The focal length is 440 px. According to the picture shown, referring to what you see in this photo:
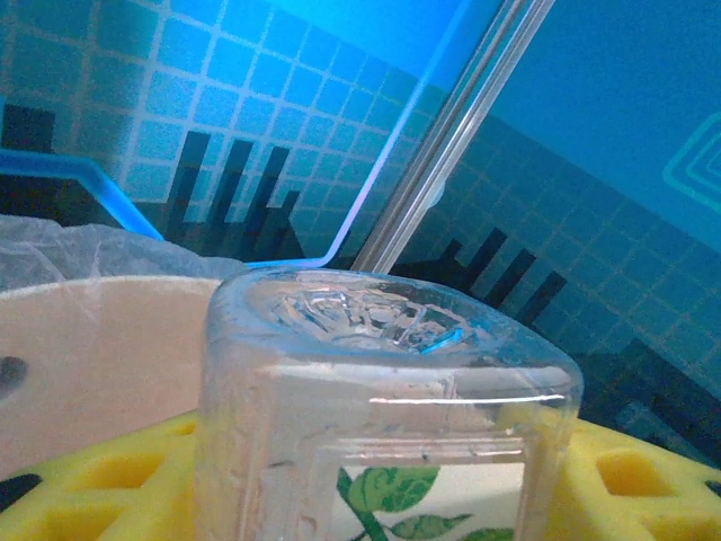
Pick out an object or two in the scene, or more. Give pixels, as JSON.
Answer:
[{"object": "clear bottle", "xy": [390, 417]}]

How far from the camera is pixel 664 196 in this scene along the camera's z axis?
1.413 feet

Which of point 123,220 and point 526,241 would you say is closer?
point 123,220

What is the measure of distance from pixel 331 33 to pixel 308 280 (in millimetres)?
334

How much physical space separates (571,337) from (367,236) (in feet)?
0.94

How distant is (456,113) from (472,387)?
0.52 metres

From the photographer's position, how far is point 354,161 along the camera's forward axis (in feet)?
1.61

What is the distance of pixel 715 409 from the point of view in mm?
420

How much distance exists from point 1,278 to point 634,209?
507 millimetres

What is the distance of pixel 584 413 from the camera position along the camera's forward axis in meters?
0.49

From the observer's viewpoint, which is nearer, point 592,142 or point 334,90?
point 334,90

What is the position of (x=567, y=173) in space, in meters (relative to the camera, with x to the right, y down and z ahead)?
(0.230, -0.108, 0.484)

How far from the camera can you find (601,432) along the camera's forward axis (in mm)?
77

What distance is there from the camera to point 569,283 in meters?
0.49

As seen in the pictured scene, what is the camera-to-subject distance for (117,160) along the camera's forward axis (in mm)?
315

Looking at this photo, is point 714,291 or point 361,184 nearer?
point 714,291

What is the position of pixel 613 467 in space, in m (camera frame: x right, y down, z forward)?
(0.039, 0.031, 0.067)

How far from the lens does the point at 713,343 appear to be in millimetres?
416
